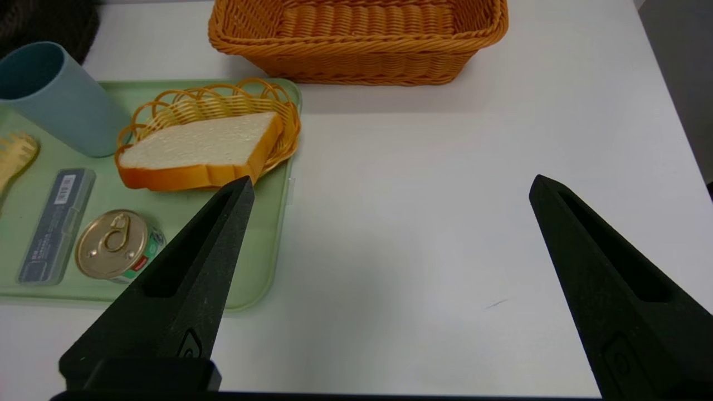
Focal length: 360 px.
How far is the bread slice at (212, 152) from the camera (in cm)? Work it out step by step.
Physical size ≈ 13.3 cm
Endpoints: (116, 164), (273, 146)
Apparent size = √((273 - 116)² + (164 - 146)²) = 158 px
Depth = focal length × physical size / apparent size = 360 × 13.3 / 158 = 30.3 cm
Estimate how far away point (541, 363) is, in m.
0.283
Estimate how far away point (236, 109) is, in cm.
38.1
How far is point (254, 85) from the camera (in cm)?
43.4
